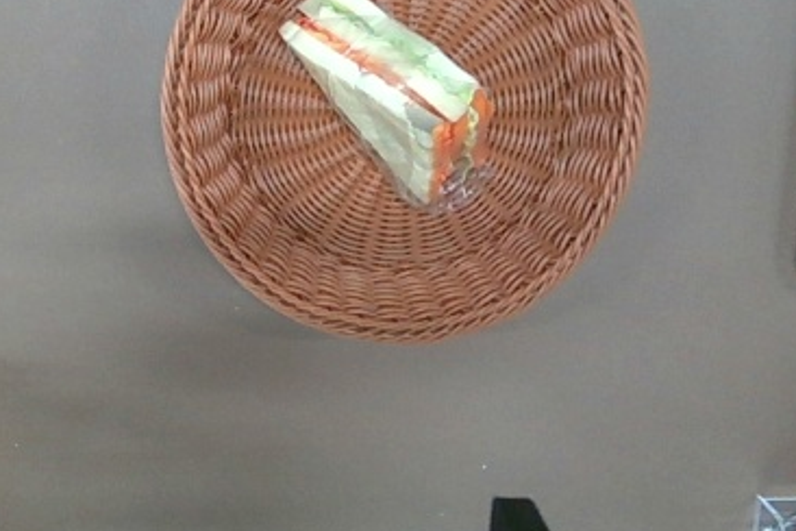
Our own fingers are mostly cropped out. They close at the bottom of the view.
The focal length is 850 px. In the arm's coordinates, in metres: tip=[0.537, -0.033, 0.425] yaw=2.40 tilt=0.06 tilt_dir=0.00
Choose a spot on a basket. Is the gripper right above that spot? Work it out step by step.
Basket: at (262, 207)
Going straight down, the gripper lands at: (314, 192)
Error right in the image ~ -0.035 m
Error up in the image ~ -0.009 m
Image right, in the arm's axes = (cos(yaw), sin(yaw)) = (cos(2.40), sin(2.40)) = (-0.737, 0.675)
Image up, in the arm's axes = (-sin(yaw), cos(yaw)) = (-0.675, -0.737)
Move = error right * image right + error up * image up = -0.035 * (-0.737, 0.675) + (-0.009) * (-0.675, -0.737) = (0.032, -0.017) m
Goal = tip + move = (0.537, -0.033) + (0.032, -0.017) = (0.569, -0.050) m
Distance to move = sqrt(0.032**2 + (-0.017)**2) = 0.036 m
Lined up (within 0.02 m)? 0.036 >= 0.02, so no
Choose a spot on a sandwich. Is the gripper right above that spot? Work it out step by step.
Sandwich: at (388, 96)
Going straight down, the gripper lands at: (314, 192)
Error right in the image ~ 0.043 m
Error up in the image ~ 0.067 m
Image right, in the arm's axes = (cos(yaw), sin(yaw)) = (cos(2.40), sin(2.40)) = (-0.737, 0.675)
Image up, in the arm's axes = (-sin(yaw), cos(yaw)) = (-0.675, -0.737)
Move = error right * image right + error up * image up = 0.043 * (-0.737, 0.675) + 0.067 * (-0.675, -0.737) = (-0.077, -0.020) m
Goal = tip + move = (0.537, -0.033) + (-0.077, -0.020) = (0.460, -0.053) m
Distance to move = sqrt((-0.077)**2 + (-0.020)**2) = 0.080 m
Lined up (within 0.02 m)? 0.080 >= 0.02, so no
